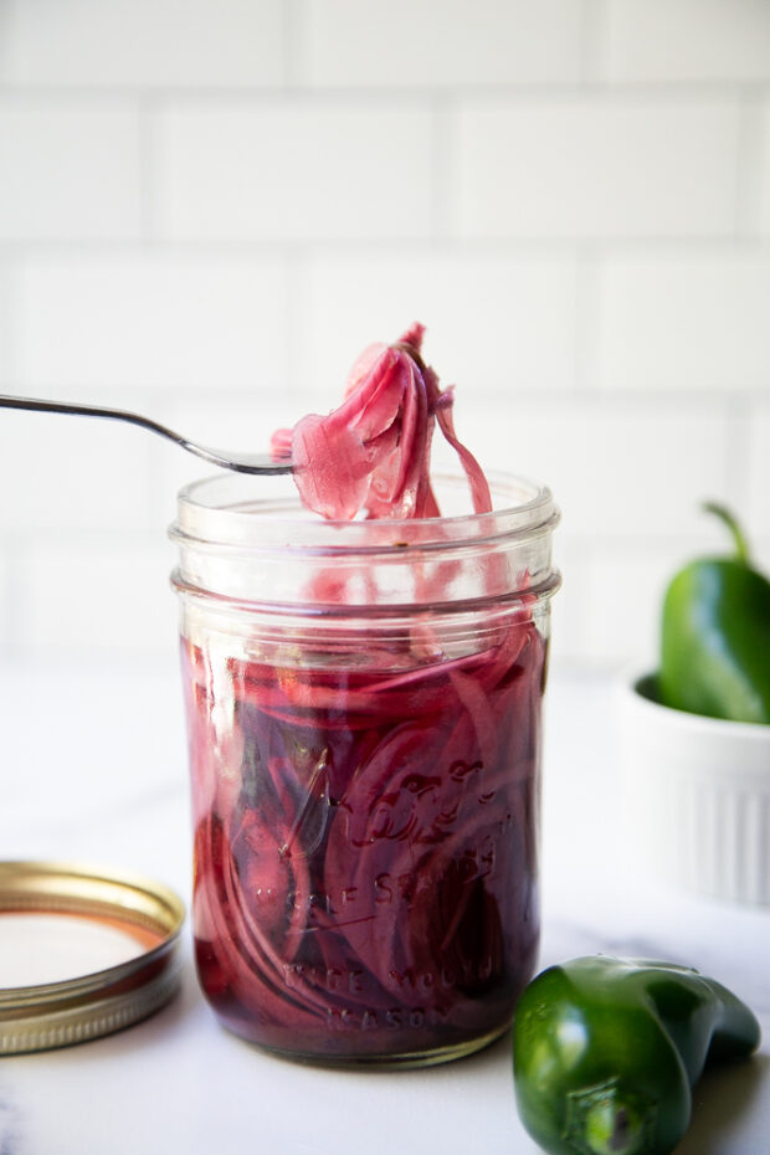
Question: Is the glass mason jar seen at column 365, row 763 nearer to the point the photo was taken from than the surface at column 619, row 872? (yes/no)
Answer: Yes.

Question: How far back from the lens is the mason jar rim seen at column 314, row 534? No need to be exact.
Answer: 43 centimetres.

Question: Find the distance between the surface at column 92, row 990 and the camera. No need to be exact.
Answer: 46 centimetres.

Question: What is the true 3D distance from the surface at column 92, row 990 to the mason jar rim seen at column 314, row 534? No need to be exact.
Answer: 12 centimetres.

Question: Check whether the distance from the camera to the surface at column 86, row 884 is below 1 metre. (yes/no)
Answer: Yes.

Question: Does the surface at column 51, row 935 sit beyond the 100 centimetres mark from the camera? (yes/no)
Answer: No.

